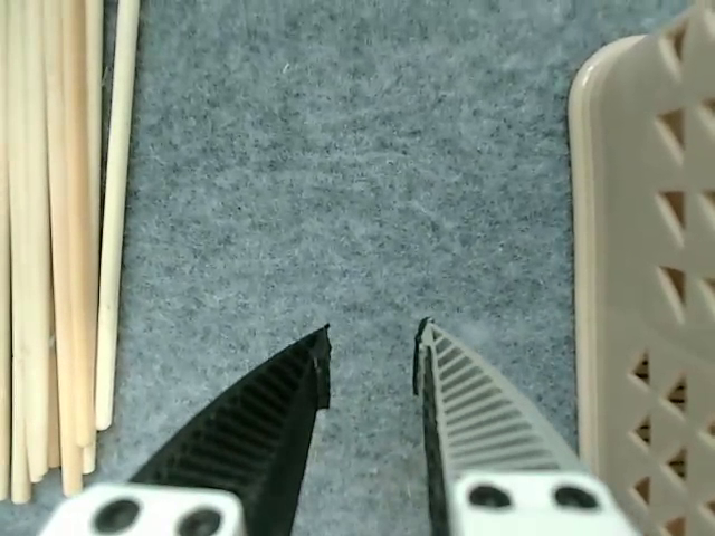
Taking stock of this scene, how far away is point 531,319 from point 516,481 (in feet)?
0.279

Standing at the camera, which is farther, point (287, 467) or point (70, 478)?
point (70, 478)

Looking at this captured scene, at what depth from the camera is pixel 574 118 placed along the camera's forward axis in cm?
14.4

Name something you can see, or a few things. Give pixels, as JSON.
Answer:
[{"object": "basket wall", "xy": [648, 280]}]

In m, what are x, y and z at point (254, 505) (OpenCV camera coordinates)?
(-0.015, 0.035, 0.075)

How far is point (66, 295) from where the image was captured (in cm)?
15.5

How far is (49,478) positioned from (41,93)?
12.6 cm

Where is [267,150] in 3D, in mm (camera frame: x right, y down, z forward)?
(-27, -36, 152)

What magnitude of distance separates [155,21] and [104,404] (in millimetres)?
119

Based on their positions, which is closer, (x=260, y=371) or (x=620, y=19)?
(x=260, y=371)

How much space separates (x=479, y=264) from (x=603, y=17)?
0.077 meters

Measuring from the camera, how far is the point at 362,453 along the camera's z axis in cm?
16.3

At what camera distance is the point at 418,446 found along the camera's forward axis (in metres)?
0.162

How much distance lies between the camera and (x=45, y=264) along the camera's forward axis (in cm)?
15.5

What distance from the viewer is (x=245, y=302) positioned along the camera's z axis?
6.26 inches

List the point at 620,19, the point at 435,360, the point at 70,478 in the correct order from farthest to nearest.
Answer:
the point at 70,478 > the point at 620,19 > the point at 435,360

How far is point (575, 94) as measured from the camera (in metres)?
0.143

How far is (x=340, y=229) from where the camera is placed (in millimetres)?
154
